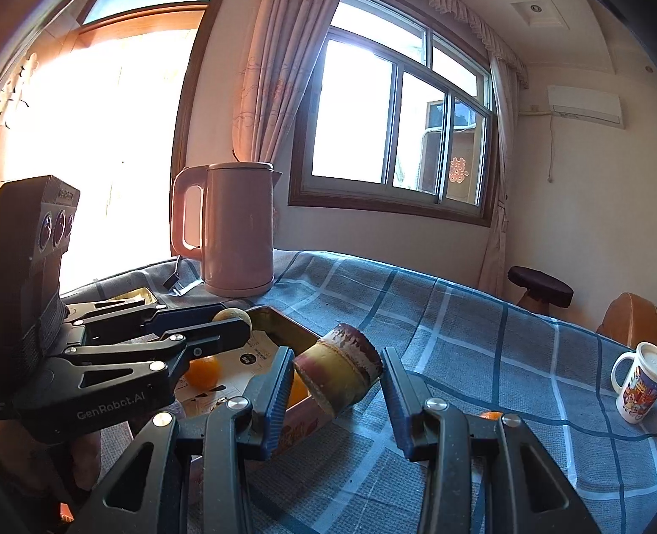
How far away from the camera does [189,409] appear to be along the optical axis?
19.0cm

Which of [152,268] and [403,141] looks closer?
[152,268]

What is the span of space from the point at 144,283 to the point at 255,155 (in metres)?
0.749

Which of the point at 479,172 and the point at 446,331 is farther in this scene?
the point at 479,172

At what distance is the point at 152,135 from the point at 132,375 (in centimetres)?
118.6

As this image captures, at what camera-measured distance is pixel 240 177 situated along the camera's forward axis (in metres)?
0.385

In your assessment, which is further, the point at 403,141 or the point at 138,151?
the point at 403,141

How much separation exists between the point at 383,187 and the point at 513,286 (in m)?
1.541

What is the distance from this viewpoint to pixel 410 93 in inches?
54.81

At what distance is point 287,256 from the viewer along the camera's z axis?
1.832 ft

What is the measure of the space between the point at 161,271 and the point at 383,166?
1.364 m

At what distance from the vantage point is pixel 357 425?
0.201 m

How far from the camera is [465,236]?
1.894 meters

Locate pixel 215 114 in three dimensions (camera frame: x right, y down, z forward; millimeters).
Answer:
(-482, -665, 902)

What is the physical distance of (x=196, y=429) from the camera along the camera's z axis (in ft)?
0.210

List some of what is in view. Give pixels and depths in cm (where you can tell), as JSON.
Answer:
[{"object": "mug", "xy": [639, 384]}, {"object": "kettle", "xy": [239, 228], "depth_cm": 41.4}]

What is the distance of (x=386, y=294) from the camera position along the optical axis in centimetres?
42.2

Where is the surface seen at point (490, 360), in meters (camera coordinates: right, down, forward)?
(0.226, 0.127, 0.294)
